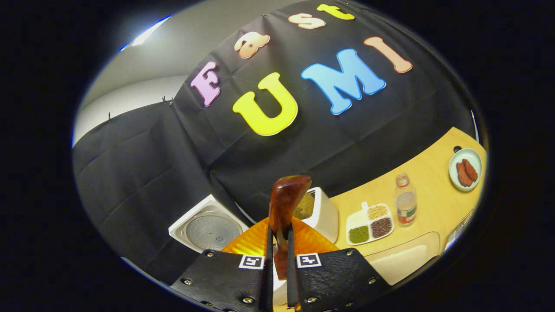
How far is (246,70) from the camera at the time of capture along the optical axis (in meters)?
0.627

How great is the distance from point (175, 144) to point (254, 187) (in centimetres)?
76.7

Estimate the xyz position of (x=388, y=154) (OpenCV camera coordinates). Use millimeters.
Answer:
(549, -24, 548)

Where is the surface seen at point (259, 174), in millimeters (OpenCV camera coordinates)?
(-125, 116, 871)

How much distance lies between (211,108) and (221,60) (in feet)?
1.261

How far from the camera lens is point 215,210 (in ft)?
1.219

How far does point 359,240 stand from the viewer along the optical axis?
316 mm

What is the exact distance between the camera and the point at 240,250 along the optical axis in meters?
0.075

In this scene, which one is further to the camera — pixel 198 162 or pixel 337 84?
pixel 198 162

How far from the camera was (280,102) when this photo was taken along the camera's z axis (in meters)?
0.654

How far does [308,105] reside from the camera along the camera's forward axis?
619 mm

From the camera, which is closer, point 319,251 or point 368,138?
point 319,251

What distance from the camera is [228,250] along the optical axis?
74 mm

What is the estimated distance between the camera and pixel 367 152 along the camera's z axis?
23.47 inches

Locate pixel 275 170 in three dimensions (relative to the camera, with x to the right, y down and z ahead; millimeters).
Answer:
(-25, 79, 825)

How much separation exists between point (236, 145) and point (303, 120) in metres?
0.440

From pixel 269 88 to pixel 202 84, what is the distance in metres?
0.515

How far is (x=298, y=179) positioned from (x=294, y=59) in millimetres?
733

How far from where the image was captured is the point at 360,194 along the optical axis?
0.524 meters

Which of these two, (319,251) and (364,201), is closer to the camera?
(319,251)

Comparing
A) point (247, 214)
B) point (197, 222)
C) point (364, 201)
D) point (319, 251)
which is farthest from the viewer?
point (247, 214)

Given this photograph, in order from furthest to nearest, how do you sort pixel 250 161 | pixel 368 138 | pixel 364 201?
pixel 250 161
pixel 368 138
pixel 364 201

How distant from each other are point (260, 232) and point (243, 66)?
0.870 meters
